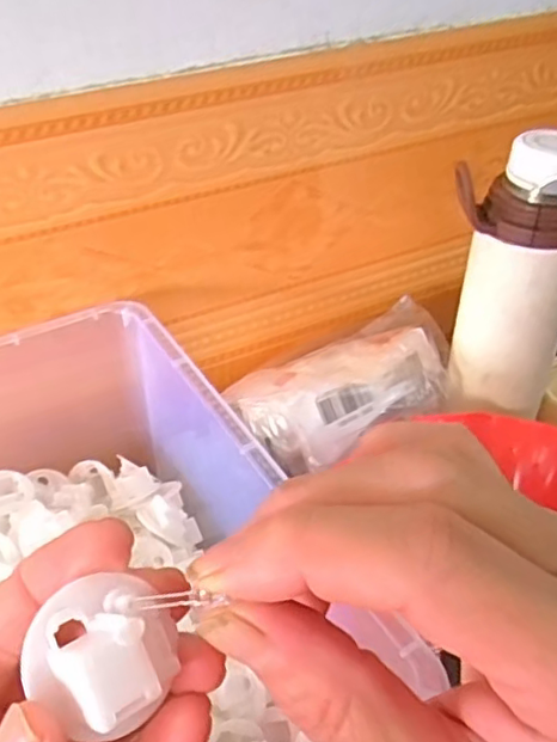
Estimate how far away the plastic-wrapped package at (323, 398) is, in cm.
48.3
